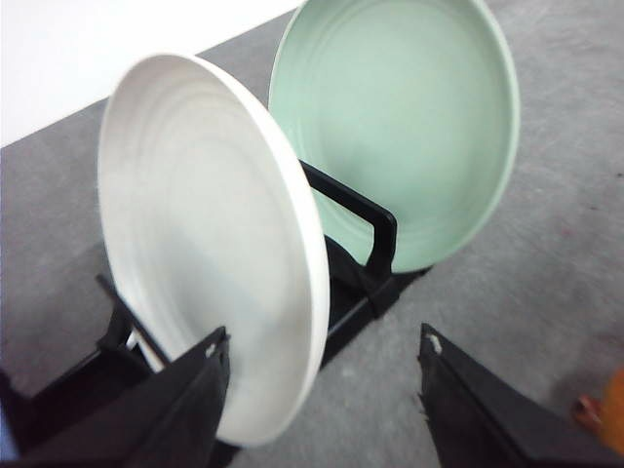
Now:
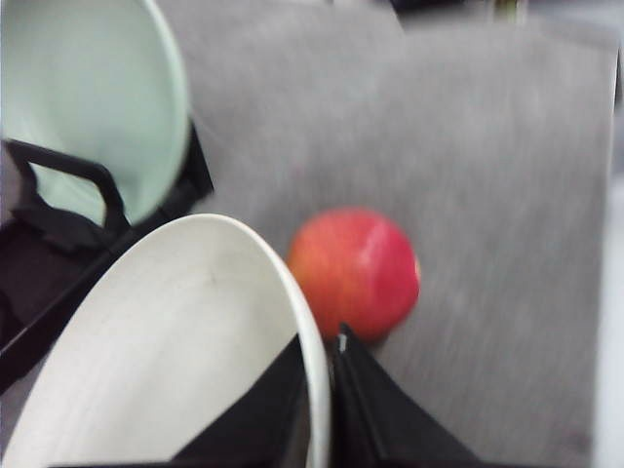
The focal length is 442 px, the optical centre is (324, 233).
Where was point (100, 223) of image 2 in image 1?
[362, 262]
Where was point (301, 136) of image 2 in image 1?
[568, 190]
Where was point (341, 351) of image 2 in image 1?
on the gripper
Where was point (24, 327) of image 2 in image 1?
hidden
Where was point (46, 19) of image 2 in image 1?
[353, 35]
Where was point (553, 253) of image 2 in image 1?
out of view
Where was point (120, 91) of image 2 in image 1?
[413, 128]
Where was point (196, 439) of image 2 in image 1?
on the gripper
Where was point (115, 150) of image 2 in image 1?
[385, 184]
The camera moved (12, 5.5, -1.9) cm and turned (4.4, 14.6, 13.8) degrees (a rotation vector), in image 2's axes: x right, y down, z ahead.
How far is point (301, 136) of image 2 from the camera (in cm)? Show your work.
In image 1: (568, 190)
Lens distortion: small
Corrected for the turn = (568, 190) rotated by (-4.4, -14.6, -13.8) degrees = (425, 188)
Parallax in x = 425 - 301 = 124 px
Pixels from centre = 425 - 324 = 101 px
Depth = (focal length * move right - pixels from centre * move ahead) / parallax = (442 * 12 - 101 * (-1.9)) / 124 = (5304 - (-191.9)) / 124 = 5495.9 / 124 = 44.3 cm
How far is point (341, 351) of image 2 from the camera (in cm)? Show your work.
In image 1: it moves with the camera, so can't triangulate
Estimated depth: about 10.8 cm
